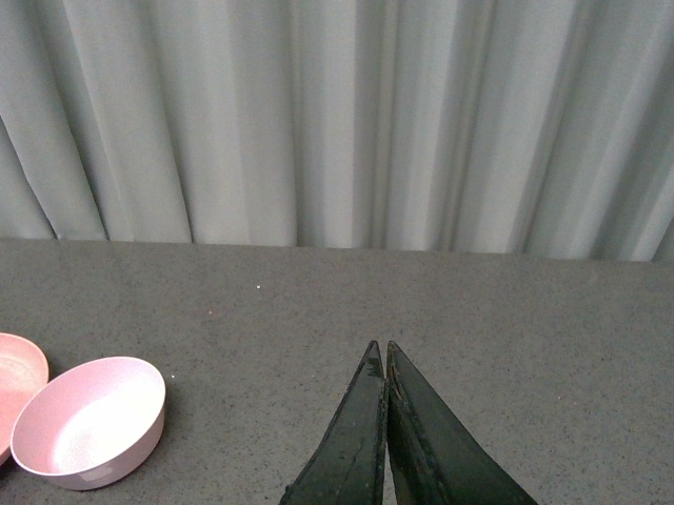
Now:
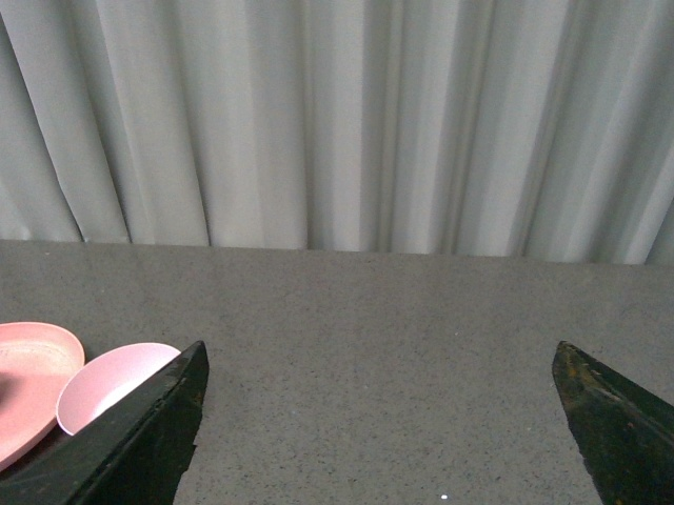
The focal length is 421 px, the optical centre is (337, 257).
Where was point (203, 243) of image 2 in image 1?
[185, 240]
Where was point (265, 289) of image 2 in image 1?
[251, 291]
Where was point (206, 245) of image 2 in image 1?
[189, 242]
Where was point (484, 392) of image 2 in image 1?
[488, 407]
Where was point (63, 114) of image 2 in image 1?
[26, 100]
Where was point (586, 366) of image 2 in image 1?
on the gripper
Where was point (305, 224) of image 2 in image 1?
[294, 220]
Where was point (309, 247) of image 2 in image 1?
[298, 244]
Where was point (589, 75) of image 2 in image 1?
[599, 59]
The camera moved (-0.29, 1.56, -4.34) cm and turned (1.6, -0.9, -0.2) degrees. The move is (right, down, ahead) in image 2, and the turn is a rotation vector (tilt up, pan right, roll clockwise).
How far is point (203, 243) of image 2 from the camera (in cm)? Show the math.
Same point in image 1: (185, 240)
Lens distortion: small
With the camera's turn undone = (185, 240) rotated by (-1.6, 0.9, 0.2) degrees = (193, 251)
Disparity in x = 193 − 203 = -10 px
Pixels from centre = 193 − 337 = -144 px
Depth = (focal length × move right − pixels from centre × move ahead) ÷ disparity = (421 × (-0.29) − (-144) × (-4.34)) ÷ (-10) = (-122.09 − 624.96) ÷ (-10) = -747.05 ÷ (-10) = 74.7 cm
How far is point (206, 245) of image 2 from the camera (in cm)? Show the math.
Same point in image 1: (189, 242)
Lens distortion: small
With the camera's turn undone = (189, 242) rotated by (-1.6, 0.9, 0.2) degrees = (197, 253)
Disparity in x = 197 − 206 = -9 px, too small to triangulate
Estimated depth ≈ 76.0 cm
